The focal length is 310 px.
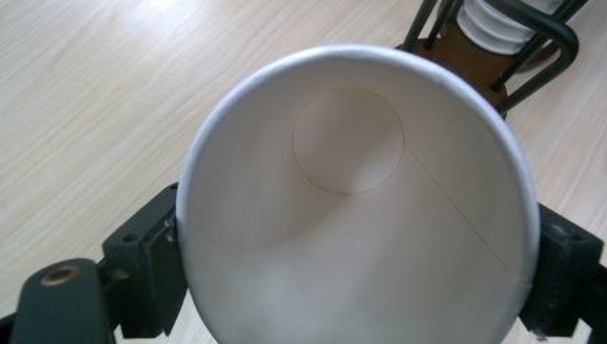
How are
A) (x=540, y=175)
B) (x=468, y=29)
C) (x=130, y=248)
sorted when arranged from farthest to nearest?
(x=468, y=29) > (x=540, y=175) > (x=130, y=248)

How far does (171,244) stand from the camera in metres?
0.072

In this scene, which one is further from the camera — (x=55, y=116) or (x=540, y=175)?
(x=55, y=116)

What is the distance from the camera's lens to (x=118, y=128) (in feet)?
0.840

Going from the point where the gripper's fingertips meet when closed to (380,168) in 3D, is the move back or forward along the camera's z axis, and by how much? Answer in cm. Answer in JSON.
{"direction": "forward", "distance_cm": 3.5}

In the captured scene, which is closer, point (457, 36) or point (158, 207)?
point (158, 207)

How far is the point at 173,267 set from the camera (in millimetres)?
74

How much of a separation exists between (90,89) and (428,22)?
1.005 feet

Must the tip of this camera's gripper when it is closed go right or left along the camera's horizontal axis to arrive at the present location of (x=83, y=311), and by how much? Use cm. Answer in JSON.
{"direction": "left", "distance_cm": 4.6}

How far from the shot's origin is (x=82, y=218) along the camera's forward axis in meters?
0.234

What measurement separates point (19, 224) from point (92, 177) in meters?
0.061

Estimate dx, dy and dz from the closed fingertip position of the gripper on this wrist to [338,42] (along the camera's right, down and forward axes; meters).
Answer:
(0.021, -0.123, 0.163)

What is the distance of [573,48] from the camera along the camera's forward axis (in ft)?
0.403

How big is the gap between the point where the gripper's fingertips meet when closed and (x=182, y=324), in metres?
0.166

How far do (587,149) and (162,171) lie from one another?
1.100 ft

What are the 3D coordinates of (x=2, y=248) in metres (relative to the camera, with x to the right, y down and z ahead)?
(-0.223, 0.057, 0.229)

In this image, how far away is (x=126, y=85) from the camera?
0.880ft

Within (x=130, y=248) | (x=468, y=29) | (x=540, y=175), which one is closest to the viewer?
(x=130, y=248)

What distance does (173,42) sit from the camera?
0.918 ft

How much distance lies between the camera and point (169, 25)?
0.286 metres

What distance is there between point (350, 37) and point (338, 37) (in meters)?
0.010

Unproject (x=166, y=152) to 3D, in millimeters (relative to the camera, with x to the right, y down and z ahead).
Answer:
(-110, -16, 248)

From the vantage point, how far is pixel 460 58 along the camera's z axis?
257 mm

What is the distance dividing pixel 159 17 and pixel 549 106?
352mm

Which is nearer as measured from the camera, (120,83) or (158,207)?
(158,207)

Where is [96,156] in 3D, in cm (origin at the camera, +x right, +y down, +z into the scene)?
(-16.7, -1.2, 24.9)

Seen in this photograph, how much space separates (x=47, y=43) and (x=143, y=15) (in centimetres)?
9.0
